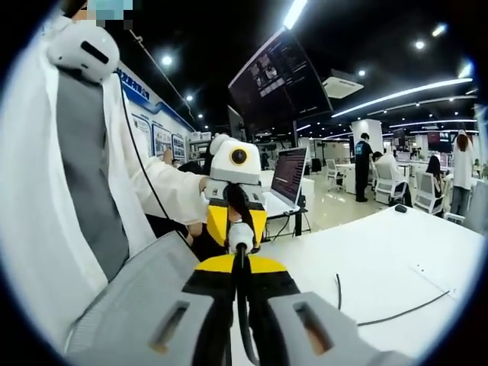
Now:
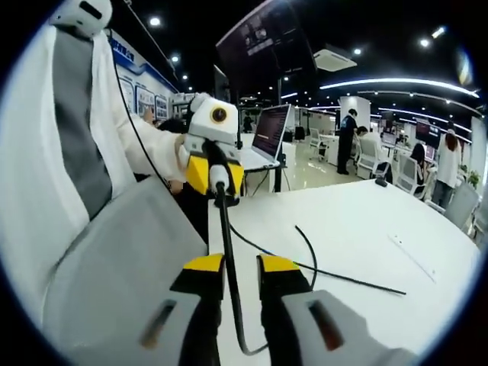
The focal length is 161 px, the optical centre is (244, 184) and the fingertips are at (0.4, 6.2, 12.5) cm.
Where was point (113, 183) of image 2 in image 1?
[131, 243]
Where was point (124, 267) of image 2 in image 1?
[144, 321]
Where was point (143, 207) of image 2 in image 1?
[163, 265]
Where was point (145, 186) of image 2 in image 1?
[164, 243]
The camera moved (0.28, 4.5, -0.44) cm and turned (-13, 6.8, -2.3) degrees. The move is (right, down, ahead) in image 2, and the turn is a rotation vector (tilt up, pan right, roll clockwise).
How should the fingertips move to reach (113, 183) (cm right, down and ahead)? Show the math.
Same point in image 1: (131, 243)
Lens distortion: too large to triangulate
Depth: about 20.5 cm
Right of the camera: about -21.9 cm
Down from the camera: about -0.1 cm
From the fingertips = (right, down, depth) - fingertips = (-21.9, -0.1, 20.5) - (0.4, 6.2, 12.5) = (-22.3, -6.3, 8.0) cm
Is that point where the fingertips would close? no
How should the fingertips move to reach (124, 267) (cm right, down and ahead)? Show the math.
Same point in image 1: (144, 321)
Lens distortion: too large to triangulate
Depth: about 16.0 cm
Right of the camera: about -17.2 cm
Down from the camera: about 12.0 cm
From the fingertips = (right, down, depth) - fingertips = (-17.2, 12.0, 16.0) - (0.4, 6.2, 12.5) = (-17.6, 5.8, 3.5) cm
Is that point where the fingertips would close? no
